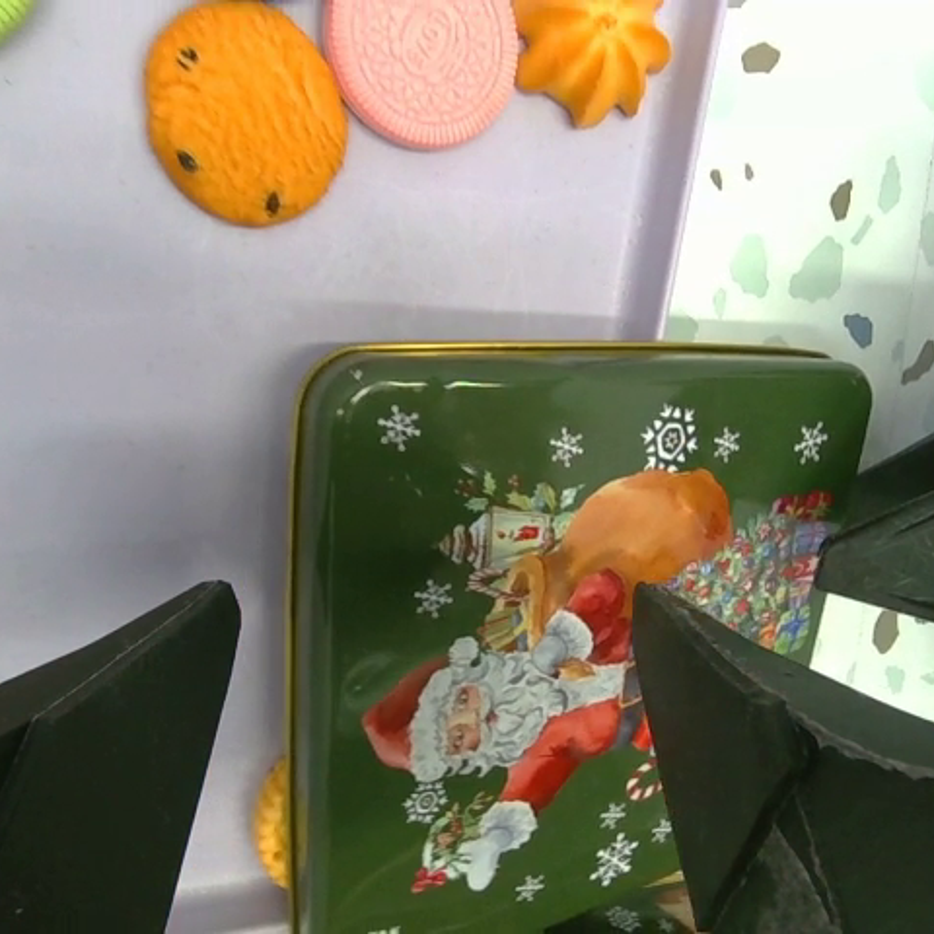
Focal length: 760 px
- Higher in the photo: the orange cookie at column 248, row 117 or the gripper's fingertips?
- the orange cookie at column 248, row 117
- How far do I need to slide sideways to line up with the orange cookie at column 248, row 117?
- left: 0.038 meters
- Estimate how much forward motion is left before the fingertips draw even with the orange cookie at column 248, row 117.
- approximately 0.077 meters
